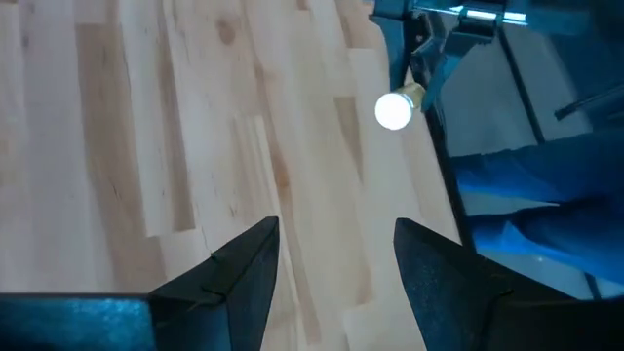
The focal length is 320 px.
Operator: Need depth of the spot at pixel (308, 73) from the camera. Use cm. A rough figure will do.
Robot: I'd say 39 cm.
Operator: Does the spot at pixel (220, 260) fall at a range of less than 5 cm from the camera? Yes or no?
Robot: No.
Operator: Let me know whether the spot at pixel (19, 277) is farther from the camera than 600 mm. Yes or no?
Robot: No.
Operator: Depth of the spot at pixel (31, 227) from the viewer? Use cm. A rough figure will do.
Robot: The depth is 27 cm.
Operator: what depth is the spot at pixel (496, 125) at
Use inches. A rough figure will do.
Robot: About 63 in.
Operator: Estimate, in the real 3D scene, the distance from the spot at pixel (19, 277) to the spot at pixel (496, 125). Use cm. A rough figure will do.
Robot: 181 cm
